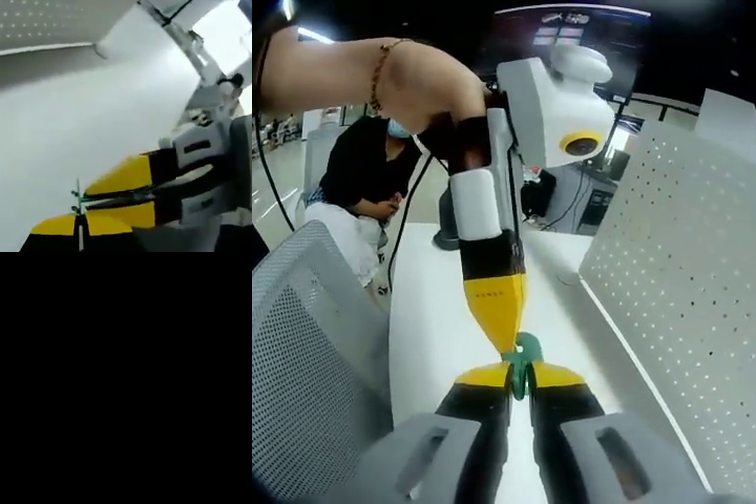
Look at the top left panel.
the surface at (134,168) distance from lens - 5.1 inches
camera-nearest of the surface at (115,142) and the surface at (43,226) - the surface at (43,226)
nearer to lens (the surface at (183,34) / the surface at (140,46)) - the surface at (140,46)
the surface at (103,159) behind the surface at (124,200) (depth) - 9.5 inches
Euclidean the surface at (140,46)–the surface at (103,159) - 27.2 inches
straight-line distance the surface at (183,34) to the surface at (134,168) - 137.0 inches
